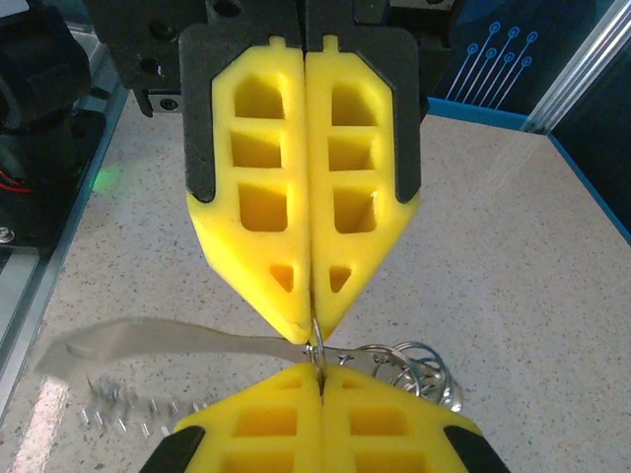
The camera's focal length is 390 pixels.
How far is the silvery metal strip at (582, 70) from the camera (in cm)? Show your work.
Real size ≈ 5.3 cm
Edge pixels: (570, 61), (594, 79)
Size in pixels = √((594 - 570)² + (79 - 61)²) = 30 px
Distance from the camera = focal length × real size / size in pixels = 390 × 5.3 / 30 = 68.9 cm
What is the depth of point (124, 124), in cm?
45.3
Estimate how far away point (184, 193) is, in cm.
40.8
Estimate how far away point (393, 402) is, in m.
0.071
